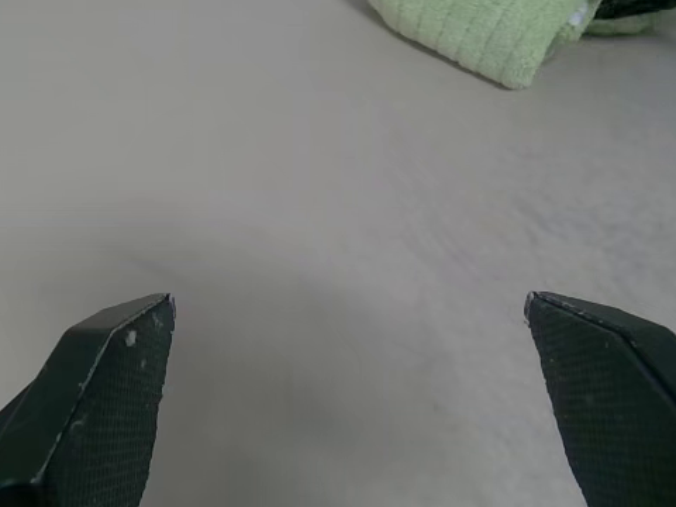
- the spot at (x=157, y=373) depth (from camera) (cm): 9
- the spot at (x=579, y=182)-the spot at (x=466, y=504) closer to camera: spot at (x=466, y=504)
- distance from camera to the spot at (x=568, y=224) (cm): 20
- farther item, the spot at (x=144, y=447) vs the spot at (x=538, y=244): spot at (x=538, y=244)
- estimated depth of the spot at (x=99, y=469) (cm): 7
